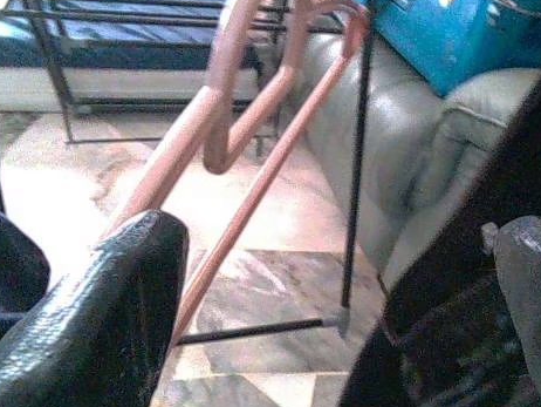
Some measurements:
- Guess how far the spot at (511, 41) is from the lens. Round it. Tell me briefly.
- 0.70 metres or so.
- Camera-wise, the spot at (125, 150) or the spot at (348, 334), which is closer? Answer in a sentence.
- I'd say the spot at (348, 334).
- Looking at this photo, is the spot at (241, 386) or the spot at (56, 296) farther from where the picture was taken? Tell me briefly.
- Looks like the spot at (241, 386).
- How far is the spot at (125, 150) from the spot at (511, 41)? Round it. Tell me briefly.
- About 0.95 metres, straight-line.
- What distance separates the spot at (358, 180) from the camera? Round it. Tell me briefly.
- Looks like 0.87 metres.
- Depth to the spot at (532, 351), please. Round it. Tell me briefly.
- Estimated at 0.08 metres.
